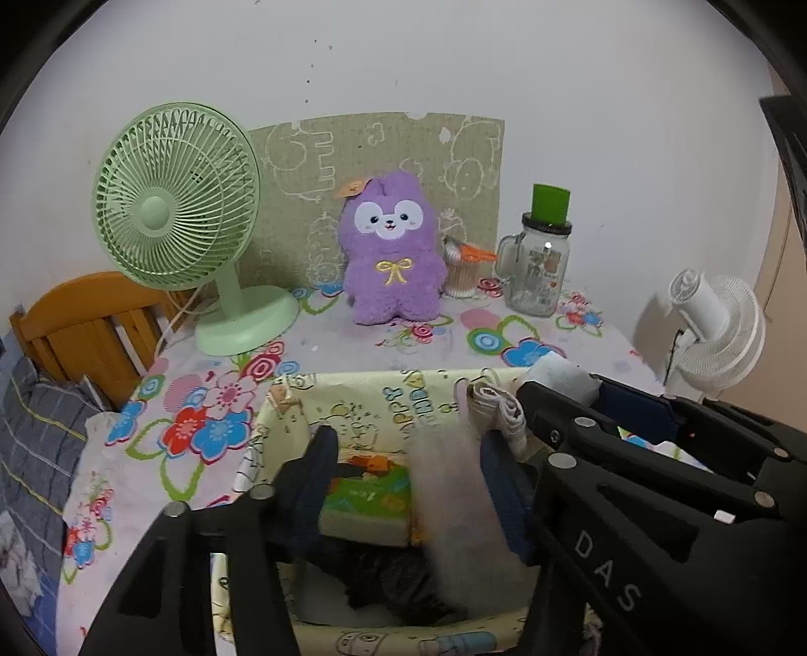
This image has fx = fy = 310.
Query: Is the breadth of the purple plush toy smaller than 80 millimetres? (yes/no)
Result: no
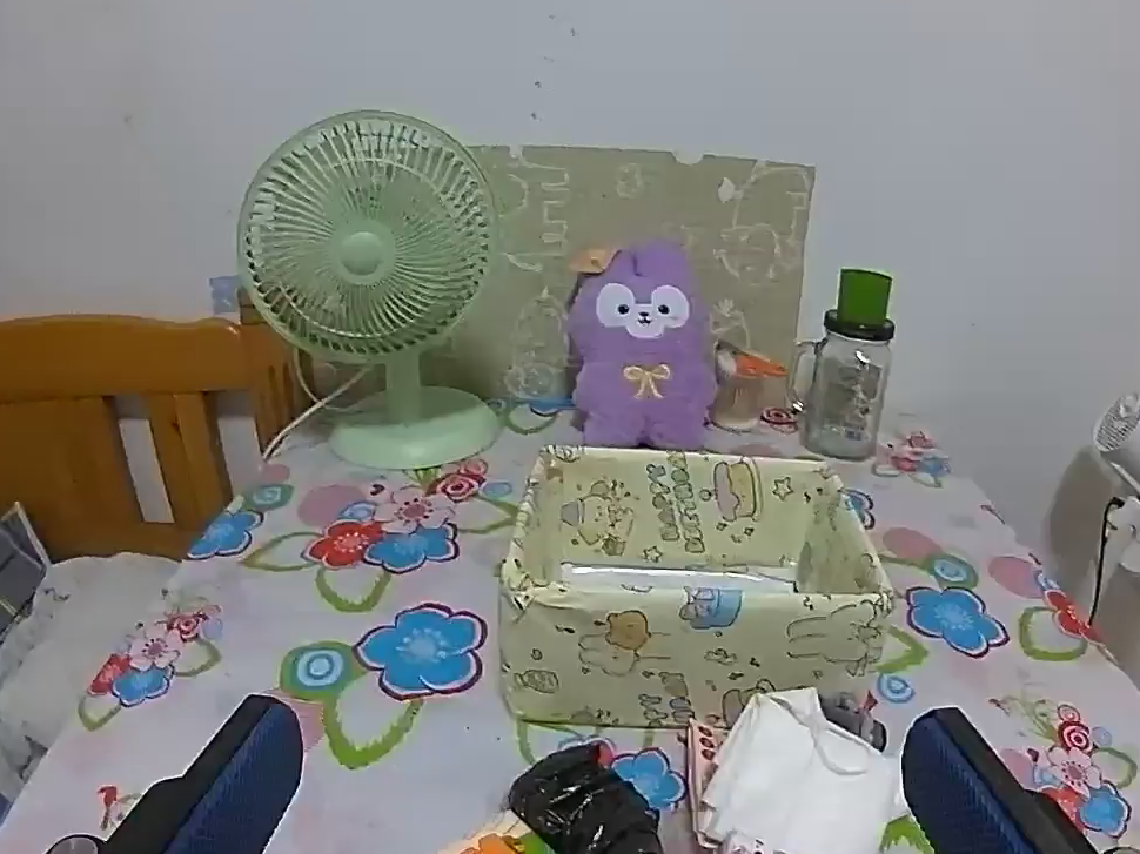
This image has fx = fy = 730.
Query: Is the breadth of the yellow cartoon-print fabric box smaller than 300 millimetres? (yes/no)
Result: yes
